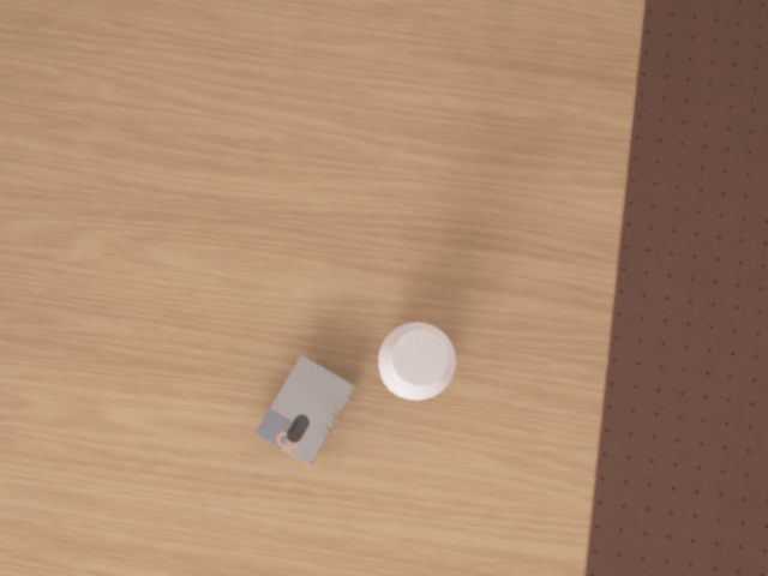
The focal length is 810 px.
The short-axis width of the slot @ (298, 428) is 0.4 inches.
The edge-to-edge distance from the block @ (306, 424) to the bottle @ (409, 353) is 0.7 inches.
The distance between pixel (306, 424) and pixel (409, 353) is 5.7 inches.
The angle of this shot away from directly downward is 8°.
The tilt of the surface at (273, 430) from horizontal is 0°.
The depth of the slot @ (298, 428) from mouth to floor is 0.6 inches.
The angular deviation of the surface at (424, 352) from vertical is 90°.
